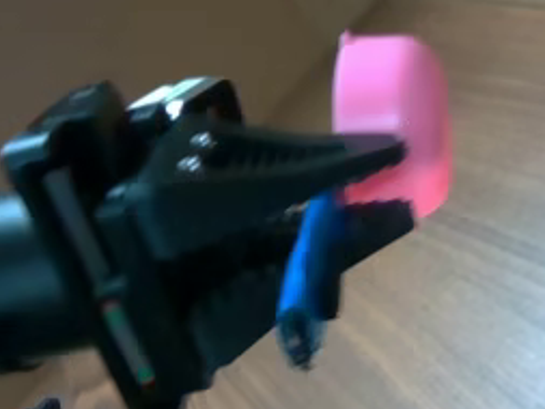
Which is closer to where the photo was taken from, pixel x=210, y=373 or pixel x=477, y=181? pixel x=210, y=373
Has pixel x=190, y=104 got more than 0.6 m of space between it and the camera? No.
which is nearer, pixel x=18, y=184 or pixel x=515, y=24 pixel x=18, y=184
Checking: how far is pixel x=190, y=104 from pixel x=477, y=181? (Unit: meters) 0.385
